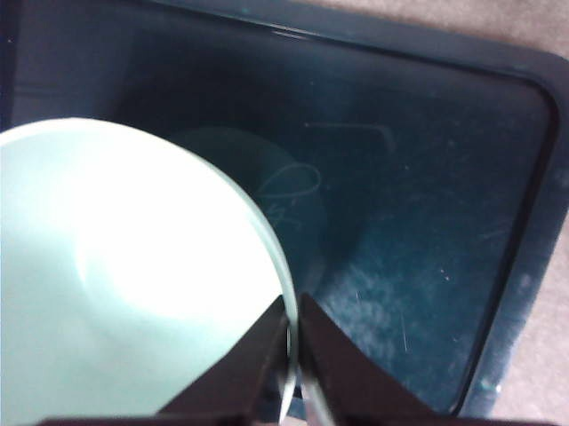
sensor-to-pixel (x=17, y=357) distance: 135 mm.
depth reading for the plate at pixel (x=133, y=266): 158 mm.
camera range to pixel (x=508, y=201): 147 mm.
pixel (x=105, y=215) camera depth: 151 mm.
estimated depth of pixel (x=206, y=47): 153 mm.
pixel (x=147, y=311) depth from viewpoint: 160 mm.
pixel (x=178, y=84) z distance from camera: 157 mm.
